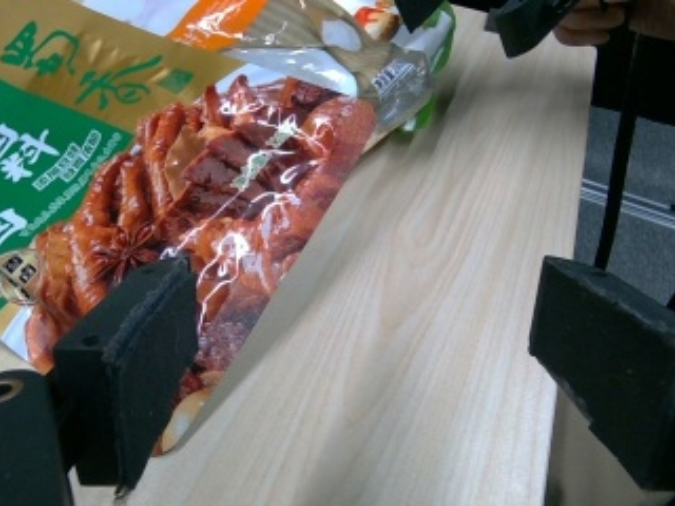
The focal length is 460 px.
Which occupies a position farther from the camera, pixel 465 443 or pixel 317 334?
pixel 317 334

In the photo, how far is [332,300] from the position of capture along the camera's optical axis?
199 millimetres

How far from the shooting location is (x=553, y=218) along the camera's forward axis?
245 millimetres

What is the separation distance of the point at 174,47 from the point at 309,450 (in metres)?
0.201

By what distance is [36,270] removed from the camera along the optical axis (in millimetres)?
177

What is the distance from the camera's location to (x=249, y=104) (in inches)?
8.17

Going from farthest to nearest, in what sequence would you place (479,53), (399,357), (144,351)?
(479,53), (399,357), (144,351)

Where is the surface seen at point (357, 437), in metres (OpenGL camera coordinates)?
(0.007, -0.065, -0.162)

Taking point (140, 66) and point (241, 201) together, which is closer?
point (241, 201)

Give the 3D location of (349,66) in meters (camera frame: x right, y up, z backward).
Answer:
(0.006, 0.099, -0.242)

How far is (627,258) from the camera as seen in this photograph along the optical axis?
1115 millimetres

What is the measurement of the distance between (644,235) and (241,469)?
1.308 m

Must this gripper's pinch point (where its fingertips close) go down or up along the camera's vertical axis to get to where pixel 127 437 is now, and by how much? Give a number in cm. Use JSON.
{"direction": "down", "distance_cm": 2.0}

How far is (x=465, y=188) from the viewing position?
10.00 inches

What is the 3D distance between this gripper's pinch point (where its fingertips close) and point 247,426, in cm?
8.1

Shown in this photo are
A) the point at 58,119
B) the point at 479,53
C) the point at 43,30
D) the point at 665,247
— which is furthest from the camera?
the point at 665,247

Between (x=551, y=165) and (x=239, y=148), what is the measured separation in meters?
0.187

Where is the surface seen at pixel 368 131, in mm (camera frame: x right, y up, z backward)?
(13, 54, -203)

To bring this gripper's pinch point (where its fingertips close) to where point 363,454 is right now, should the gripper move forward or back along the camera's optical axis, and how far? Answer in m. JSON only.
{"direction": "forward", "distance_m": 0.045}

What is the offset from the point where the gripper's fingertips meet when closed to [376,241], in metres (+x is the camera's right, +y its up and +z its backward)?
(0.012, 0.013, -0.109)

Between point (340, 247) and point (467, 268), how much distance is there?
0.060 meters

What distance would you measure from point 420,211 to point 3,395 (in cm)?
20.2

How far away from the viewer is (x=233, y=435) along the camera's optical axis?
159mm

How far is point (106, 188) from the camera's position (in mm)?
196

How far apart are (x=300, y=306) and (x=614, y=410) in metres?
0.134

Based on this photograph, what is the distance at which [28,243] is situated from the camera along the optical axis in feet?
0.602

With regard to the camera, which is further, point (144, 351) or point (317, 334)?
point (317, 334)
